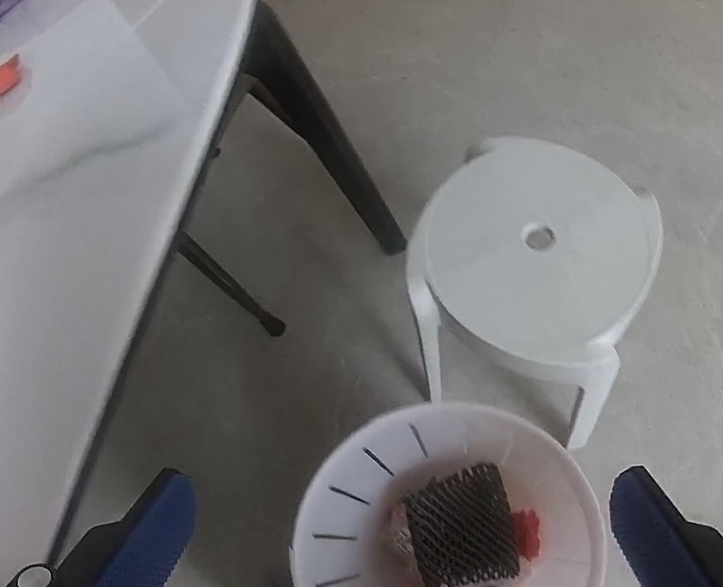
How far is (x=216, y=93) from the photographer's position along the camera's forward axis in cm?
29.0

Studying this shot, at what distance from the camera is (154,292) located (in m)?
0.249

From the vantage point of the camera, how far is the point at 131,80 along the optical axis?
33.3 cm

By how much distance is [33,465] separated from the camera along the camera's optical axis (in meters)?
0.222

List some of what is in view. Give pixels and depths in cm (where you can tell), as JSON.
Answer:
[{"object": "tabletop", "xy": [17, 300], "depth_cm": 27.3}, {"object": "mesh sleeve", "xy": [469, 526]}, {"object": "red scrap", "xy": [528, 528], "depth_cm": 46.4}, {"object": "bin", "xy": [370, 580], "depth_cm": 46.8}]

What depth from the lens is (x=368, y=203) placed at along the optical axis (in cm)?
89.3

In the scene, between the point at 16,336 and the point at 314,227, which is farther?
the point at 314,227

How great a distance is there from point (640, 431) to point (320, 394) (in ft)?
2.029

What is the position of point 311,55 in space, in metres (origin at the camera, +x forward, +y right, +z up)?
(1.460, -0.165, 0.746)

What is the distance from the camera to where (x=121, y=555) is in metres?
0.074

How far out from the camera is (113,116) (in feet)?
1.043

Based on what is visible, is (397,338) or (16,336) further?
(397,338)

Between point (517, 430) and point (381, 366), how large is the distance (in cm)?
60.3

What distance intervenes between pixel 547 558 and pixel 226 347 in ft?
2.754

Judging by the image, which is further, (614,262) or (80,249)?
(614,262)

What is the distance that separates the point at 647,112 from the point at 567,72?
0.239m

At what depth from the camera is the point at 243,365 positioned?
1072 millimetres

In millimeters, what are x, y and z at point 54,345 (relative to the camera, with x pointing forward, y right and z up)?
(247, -173, -25)
